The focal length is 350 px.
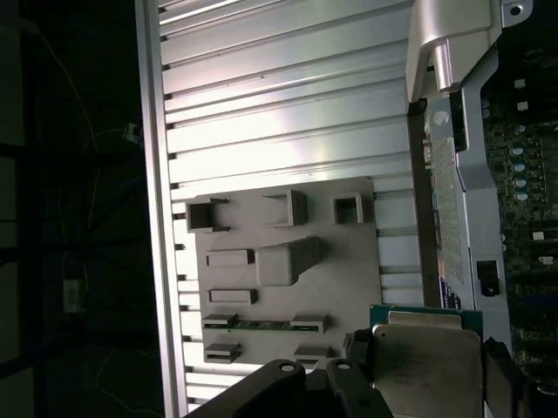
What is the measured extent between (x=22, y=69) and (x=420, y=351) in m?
1.874

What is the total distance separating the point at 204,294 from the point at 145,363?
1083 millimetres

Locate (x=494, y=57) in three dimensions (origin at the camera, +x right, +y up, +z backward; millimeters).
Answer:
(127, 93, -200)

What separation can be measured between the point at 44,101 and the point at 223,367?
160.5 centimetres

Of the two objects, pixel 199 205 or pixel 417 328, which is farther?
pixel 199 205

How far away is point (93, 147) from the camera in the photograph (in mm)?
1415

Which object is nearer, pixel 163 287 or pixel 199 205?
pixel 199 205

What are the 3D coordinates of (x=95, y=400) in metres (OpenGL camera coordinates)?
(-0.728, -0.739, -1.367)

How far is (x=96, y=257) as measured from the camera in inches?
54.70

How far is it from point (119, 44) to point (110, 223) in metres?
0.719

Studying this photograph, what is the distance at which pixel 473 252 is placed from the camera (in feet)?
0.624

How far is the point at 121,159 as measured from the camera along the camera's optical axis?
1369mm

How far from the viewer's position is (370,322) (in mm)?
179

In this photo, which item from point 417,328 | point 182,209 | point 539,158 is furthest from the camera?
point 182,209

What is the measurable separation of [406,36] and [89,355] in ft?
5.119

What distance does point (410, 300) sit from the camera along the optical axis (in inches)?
13.69

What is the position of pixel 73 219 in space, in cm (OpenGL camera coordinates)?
(-85.9, -1.4, -144.6)

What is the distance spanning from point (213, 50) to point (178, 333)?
1.172 ft

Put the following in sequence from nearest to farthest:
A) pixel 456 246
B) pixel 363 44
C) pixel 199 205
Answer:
pixel 456 246 → pixel 363 44 → pixel 199 205

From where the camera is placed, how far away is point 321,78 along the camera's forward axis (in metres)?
0.377

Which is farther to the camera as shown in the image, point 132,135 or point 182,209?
point 132,135

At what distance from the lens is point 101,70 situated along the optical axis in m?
1.405

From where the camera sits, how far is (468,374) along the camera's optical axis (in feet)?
0.472
